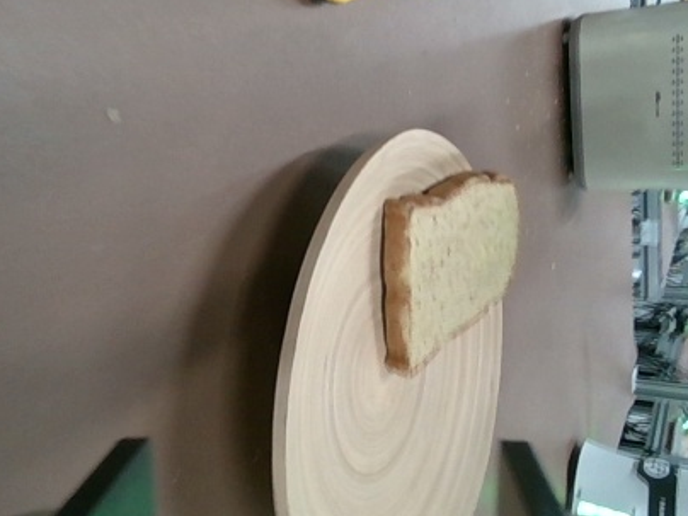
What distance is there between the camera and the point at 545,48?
2.626 feet

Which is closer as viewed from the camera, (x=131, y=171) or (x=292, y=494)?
(x=131, y=171)

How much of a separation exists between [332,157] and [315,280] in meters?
0.115

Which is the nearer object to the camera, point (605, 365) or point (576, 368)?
point (576, 368)

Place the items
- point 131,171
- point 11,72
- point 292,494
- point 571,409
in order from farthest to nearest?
point 571,409, point 292,494, point 131,171, point 11,72

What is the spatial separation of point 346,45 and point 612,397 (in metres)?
1.130

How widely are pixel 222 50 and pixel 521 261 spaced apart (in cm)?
50.9

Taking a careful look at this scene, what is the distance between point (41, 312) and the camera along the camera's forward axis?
0.764 ft

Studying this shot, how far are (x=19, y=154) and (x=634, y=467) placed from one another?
0.991 metres

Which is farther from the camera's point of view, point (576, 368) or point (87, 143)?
point (576, 368)

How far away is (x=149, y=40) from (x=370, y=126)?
18.6 cm

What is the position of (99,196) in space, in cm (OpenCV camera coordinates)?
(-9.2, -2.3, 25.1)

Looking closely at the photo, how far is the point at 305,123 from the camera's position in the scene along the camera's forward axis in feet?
1.194

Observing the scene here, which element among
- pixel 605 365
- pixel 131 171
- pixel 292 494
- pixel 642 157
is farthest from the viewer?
pixel 605 365

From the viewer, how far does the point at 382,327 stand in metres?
0.416

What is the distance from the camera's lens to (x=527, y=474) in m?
0.134

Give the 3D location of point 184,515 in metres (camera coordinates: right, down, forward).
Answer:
(-0.070, 0.113, 0.295)

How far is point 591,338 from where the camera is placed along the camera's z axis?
1.115 metres

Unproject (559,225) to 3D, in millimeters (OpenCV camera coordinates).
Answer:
(293, -44, 886)

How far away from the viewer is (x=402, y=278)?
0.398 metres

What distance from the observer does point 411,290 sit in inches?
15.79

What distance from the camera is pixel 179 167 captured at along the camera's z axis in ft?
0.935

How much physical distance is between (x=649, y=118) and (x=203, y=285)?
2.413 feet
